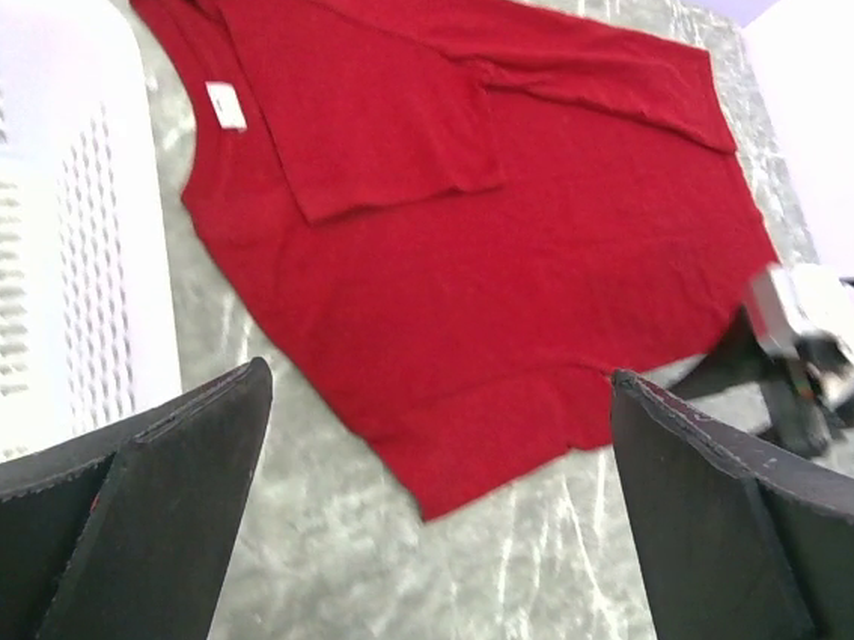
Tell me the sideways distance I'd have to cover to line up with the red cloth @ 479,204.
right by 1.6 centimeters
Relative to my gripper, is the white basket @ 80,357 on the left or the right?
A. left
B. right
A
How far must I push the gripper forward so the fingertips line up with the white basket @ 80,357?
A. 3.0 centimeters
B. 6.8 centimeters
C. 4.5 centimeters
B
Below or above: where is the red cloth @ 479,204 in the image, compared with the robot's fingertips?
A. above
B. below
A
